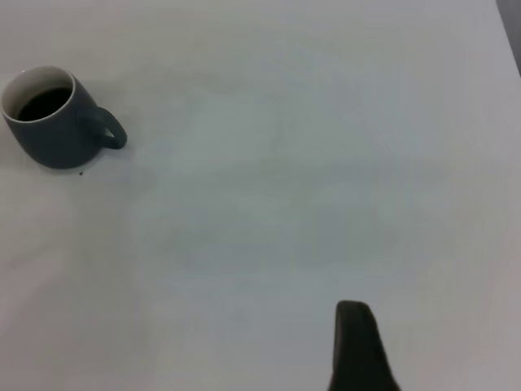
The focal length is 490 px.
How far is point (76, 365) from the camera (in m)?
0.46
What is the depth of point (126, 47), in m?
0.65
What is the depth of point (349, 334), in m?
0.10
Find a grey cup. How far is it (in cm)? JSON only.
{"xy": [56, 122], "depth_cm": 49.1}
